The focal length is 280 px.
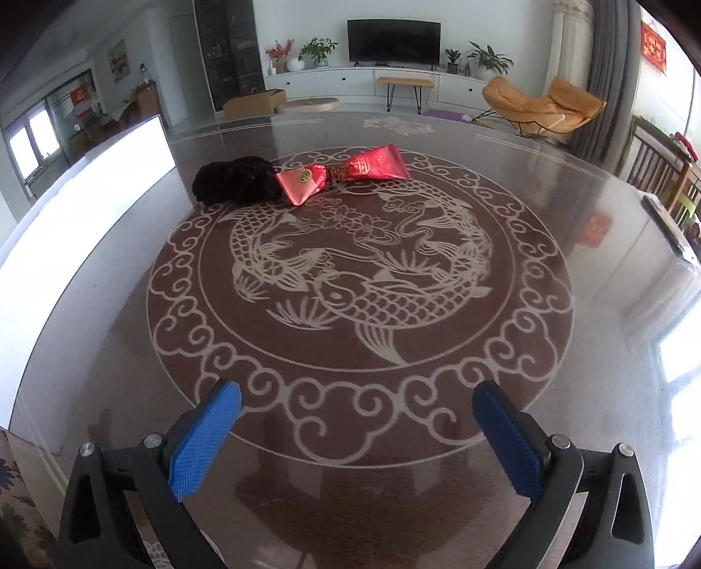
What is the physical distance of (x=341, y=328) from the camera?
0.487ft

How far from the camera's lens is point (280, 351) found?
0.460 ft

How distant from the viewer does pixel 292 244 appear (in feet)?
0.658

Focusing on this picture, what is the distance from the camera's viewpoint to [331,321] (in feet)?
0.500

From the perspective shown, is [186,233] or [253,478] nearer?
[253,478]

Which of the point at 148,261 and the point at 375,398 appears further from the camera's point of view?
the point at 148,261

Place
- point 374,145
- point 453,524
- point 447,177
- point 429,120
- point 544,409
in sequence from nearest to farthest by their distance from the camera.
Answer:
point 453,524 → point 544,409 → point 447,177 → point 374,145 → point 429,120

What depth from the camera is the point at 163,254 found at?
21.1 cm

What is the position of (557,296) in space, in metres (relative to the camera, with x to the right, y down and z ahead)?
(0.138, 0.006, 0.147)

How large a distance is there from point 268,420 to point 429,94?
2.721 meters

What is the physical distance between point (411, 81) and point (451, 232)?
7.956ft

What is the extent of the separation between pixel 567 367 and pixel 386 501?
0.388 feet

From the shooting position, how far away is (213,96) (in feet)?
7.899

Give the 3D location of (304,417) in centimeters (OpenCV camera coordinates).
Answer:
(-2.1, 6.0, 11.3)

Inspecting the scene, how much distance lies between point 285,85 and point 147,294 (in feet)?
9.576

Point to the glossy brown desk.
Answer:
[574, 218]

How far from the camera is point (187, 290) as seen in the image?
7.07 inches

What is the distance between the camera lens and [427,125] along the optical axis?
380mm
